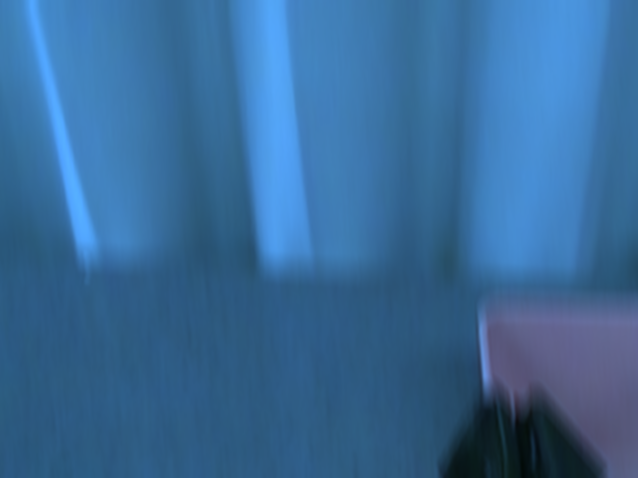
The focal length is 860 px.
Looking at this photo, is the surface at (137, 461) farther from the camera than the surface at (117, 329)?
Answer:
no
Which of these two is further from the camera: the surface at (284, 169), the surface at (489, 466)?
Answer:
Of the surface at (284, 169) and the surface at (489, 466), the more distant from the viewpoint is the surface at (284, 169).
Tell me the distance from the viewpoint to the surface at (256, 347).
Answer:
Looking through the camera, the surface at (256, 347) is about 57.8 cm away.
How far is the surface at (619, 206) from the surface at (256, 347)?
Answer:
From the surface at (619, 206) to the surface at (256, 347) it is 27.3 cm.
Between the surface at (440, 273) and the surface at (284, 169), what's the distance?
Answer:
The distance from the surface at (440, 273) to the surface at (284, 169) is 14.9 cm.
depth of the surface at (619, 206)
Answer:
The surface at (619, 206) has a depth from the camera of 59.7 cm.
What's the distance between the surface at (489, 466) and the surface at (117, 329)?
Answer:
The distance separating the surface at (489, 466) and the surface at (117, 329) is roughly 54.1 cm.
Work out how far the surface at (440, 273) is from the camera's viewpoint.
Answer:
The surface at (440, 273) is at a depth of 66.2 cm.
